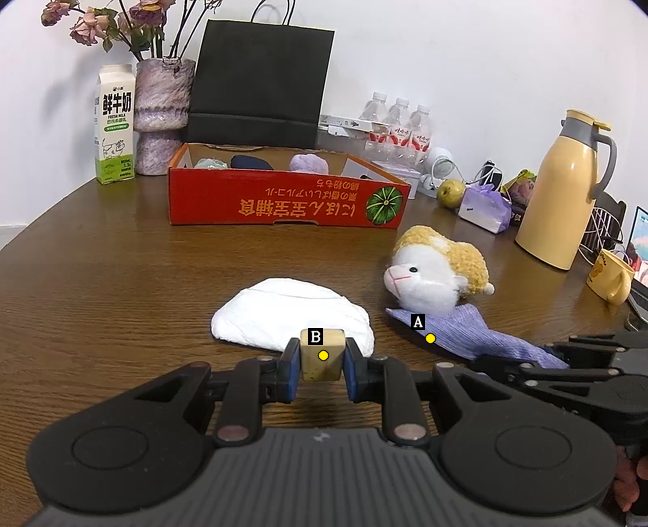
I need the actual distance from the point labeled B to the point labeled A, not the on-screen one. The vector from the point labeled B to the point labeled A has a length of 114 millimeters.
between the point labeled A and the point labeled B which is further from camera Depth comparison of the point labeled A and the point labeled B: the farther is the point labeled A.
